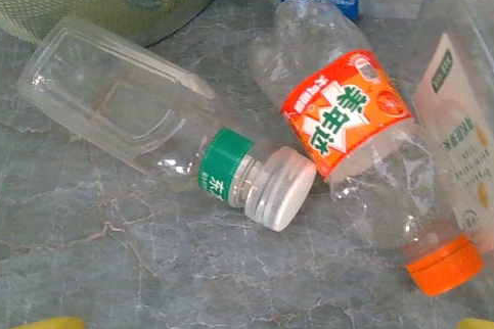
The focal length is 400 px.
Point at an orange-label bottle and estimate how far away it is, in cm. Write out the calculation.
Position in the image: (349, 101)
Edge pixels: (300, 138), (389, 81)
Size in pixels = √((389 - 300)² + (138 - 81)²) = 106 px
Actual size ≈ 4.8 cm
Depth = focal length × actual size / size in pixels = 400 × 4.8 / 106 = 18.1 cm
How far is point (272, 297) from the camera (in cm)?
21.8
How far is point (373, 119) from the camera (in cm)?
17.2
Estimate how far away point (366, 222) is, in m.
0.185
